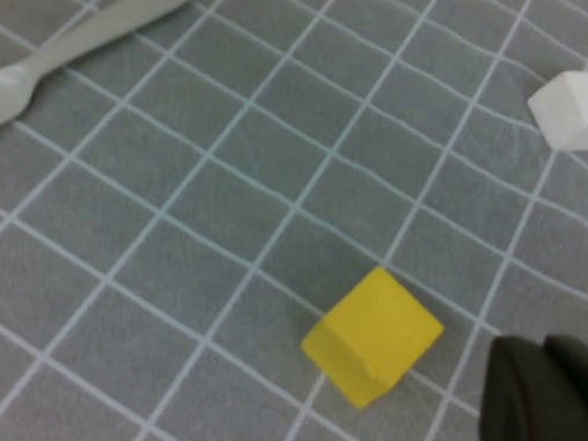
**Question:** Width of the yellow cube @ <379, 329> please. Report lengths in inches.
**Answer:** 1.7 in wide.

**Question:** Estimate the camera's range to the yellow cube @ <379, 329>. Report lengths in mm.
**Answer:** I'd estimate 253 mm.

